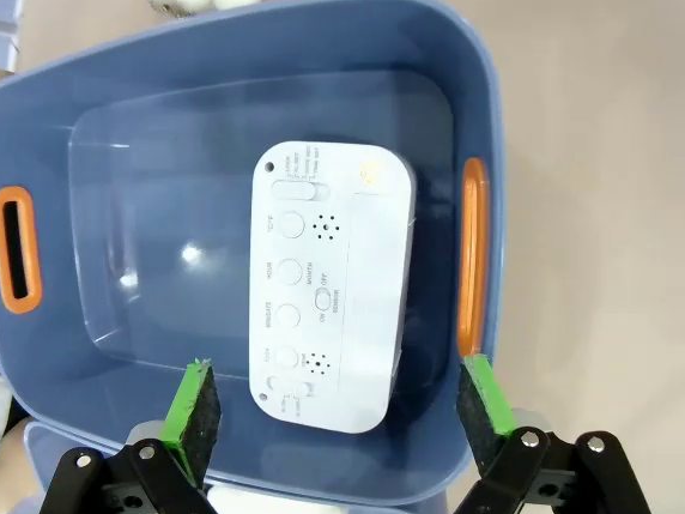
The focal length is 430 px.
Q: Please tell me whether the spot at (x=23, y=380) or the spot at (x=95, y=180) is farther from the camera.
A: the spot at (x=95, y=180)
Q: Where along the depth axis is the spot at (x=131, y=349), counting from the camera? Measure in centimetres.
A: 28.2cm
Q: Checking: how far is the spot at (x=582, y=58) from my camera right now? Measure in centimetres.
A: 20.1cm
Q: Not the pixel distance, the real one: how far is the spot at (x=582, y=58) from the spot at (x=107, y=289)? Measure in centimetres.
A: 34.0cm
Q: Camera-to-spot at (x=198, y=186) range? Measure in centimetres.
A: 25.2cm
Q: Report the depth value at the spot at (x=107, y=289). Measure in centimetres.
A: 27.7cm
